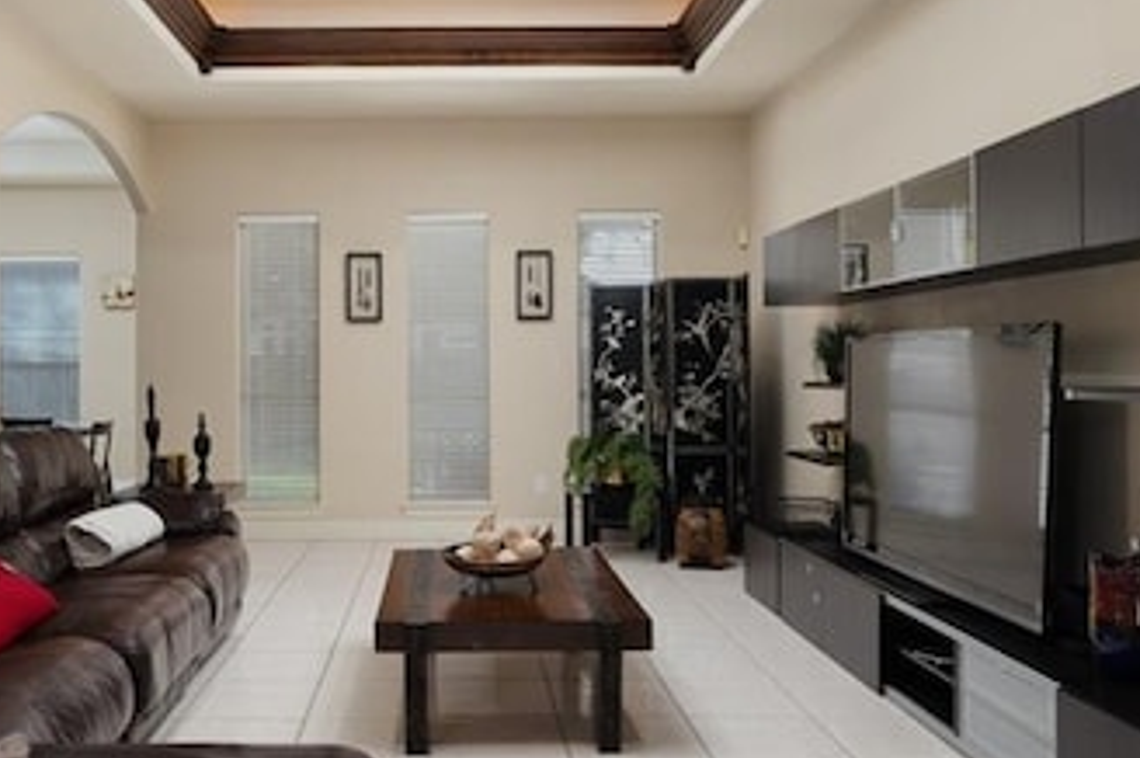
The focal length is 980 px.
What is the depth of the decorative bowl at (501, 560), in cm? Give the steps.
Edges: (444, 555), (545, 560)
Real size ≈ 36.7 cm
Size in pixels = √((545 - 444)² + (560 - 555)²) = 101 px
Distance = focal length × real size / size in pixels = 980 × 36.7 / 101 = 356.1 cm
